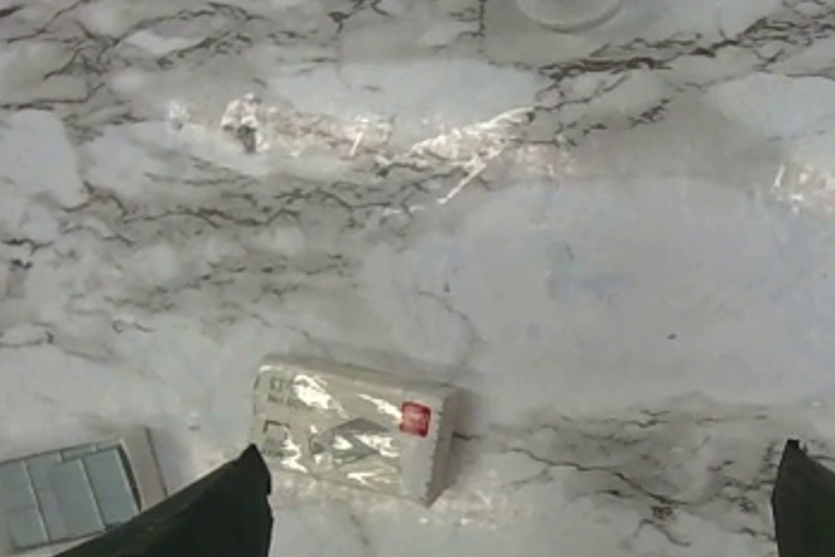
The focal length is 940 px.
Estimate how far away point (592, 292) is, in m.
0.258
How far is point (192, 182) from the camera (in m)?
0.273
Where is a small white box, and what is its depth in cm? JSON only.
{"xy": [357, 426], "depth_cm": 25.6}
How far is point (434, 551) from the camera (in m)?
0.274
